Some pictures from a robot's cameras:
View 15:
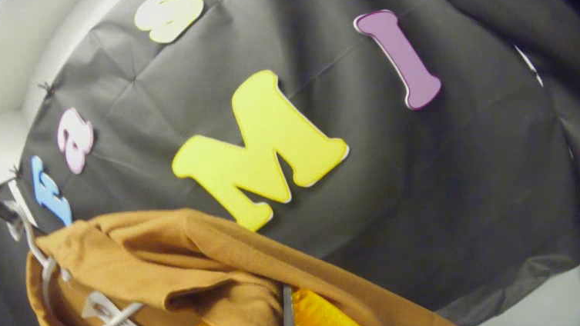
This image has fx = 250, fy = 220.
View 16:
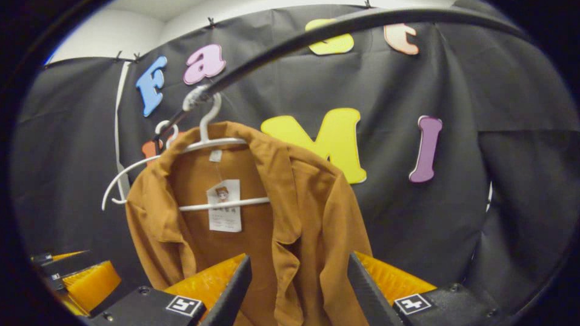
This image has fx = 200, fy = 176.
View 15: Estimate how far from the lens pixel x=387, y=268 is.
0.615 metres
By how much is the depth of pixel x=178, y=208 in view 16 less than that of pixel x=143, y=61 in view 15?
0.319 metres
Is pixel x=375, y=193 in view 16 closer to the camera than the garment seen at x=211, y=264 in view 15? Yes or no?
No
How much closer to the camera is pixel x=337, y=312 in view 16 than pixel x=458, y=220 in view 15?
0.330 metres
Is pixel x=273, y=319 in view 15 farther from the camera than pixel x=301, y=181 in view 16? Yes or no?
No
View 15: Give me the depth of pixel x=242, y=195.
0.584 metres
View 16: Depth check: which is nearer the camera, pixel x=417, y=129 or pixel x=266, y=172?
Pixel x=266, y=172
